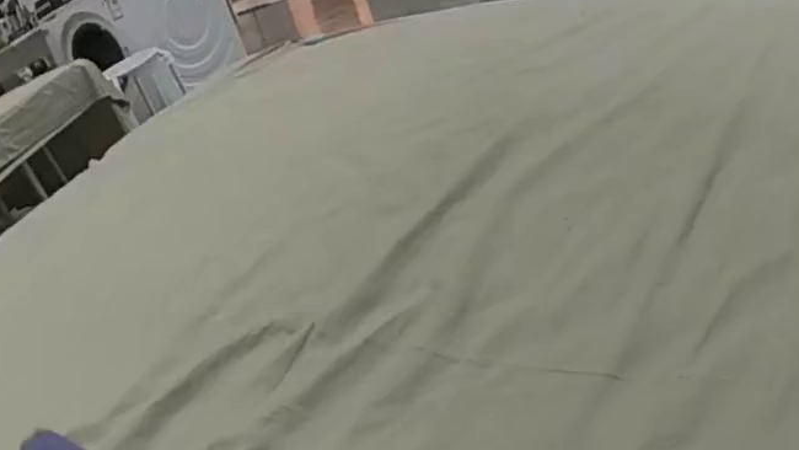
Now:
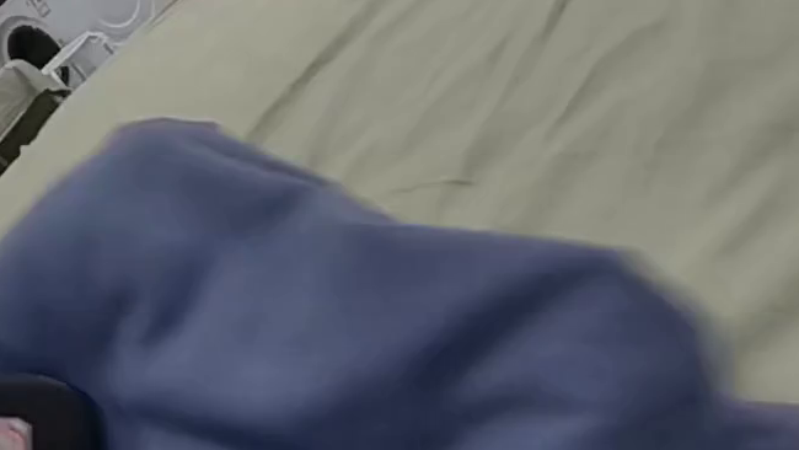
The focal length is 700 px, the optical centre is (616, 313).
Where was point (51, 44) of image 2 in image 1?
[116, 50]
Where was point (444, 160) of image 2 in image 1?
[597, 350]
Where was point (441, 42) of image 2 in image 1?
[579, 218]
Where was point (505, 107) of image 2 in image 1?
[650, 311]
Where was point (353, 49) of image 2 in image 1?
[485, 194]
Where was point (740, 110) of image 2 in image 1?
out of view
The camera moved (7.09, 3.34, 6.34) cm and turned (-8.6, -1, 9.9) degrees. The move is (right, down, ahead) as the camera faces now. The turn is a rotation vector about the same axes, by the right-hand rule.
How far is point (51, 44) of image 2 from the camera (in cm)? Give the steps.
Same point in image 1: (116, 50)
Lens distortion: too large to triangulate
Depth ≈ 193.6 cm
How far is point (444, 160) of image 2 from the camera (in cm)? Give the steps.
Same point in image 1: (597, 350)
Lens distortion: small
Without the rotation = (597, 350) rotated by (8.6, 1, -9.9) degrees = (607, 247)
Shift in x = 607 - 444 = 163 px
Pixels from centre = 607 - 616 = -9 px
Depth = (focal length × move right - pixels from centre × move ahead) / shift = (700 × 7.09 - (-9) × 6.34) / 163 = (4963 - (-57.06)) / 163 = 5020.06 / 163 = 30.8 cm
